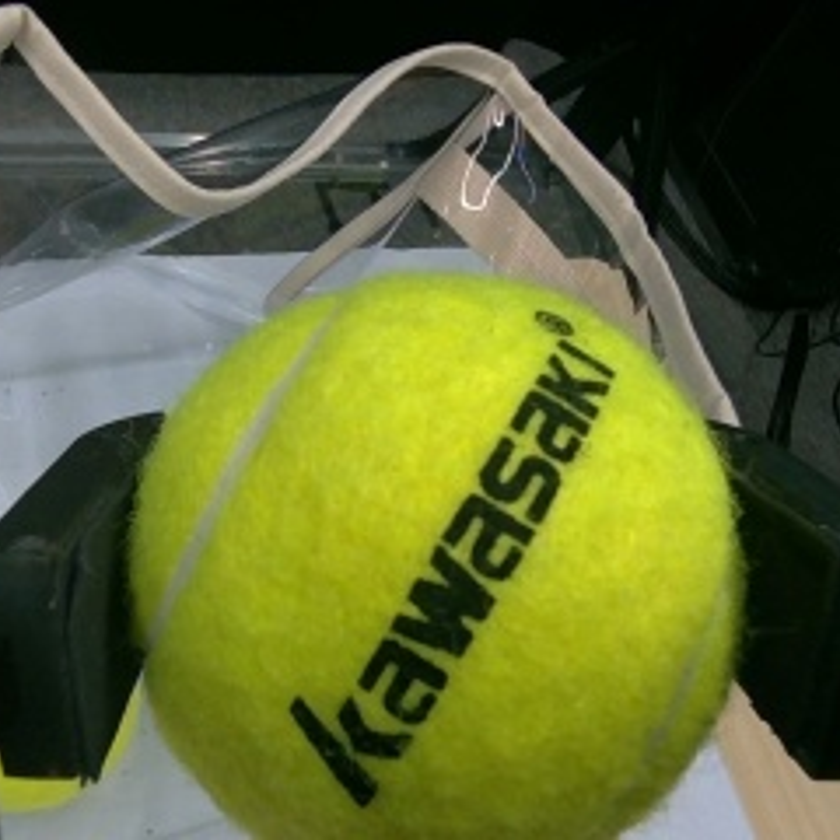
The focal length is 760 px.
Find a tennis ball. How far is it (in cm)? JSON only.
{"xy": [439, 586], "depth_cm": 6.3}
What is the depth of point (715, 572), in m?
0.069
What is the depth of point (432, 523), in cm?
6.4
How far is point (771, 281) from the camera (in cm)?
147.4
